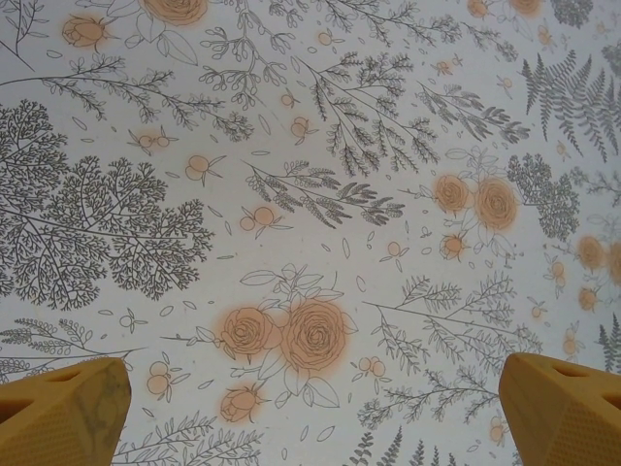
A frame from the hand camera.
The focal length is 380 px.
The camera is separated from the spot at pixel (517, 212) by thirty centimetres.
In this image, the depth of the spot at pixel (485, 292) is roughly twenty-eight centimetres.
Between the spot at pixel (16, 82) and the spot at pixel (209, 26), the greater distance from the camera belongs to the spot at pixel (209, 26).
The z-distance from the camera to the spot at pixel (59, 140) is twenty centimetres.
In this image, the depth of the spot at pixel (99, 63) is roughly twenty-one centimetres.
